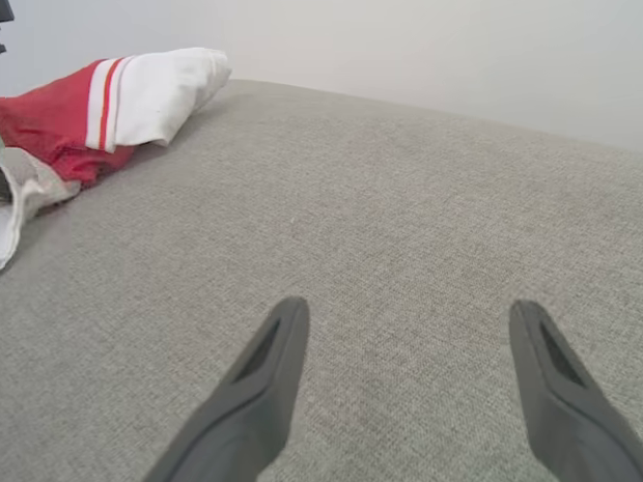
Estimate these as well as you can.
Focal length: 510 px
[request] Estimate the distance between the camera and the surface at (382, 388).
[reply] Its depth is about 17.1 centimeters.
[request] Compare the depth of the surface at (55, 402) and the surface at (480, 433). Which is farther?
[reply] The surface at (55, 402) is the farther one.
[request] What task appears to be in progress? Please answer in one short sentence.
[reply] The task appears to involve handling cloth items.
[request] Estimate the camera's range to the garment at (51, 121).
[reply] Approximately 35.1 centimeters.
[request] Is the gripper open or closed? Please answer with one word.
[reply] Open
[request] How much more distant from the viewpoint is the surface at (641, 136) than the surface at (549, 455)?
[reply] It's 35.5 centimeters farther away.
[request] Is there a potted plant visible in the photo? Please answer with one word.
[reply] No
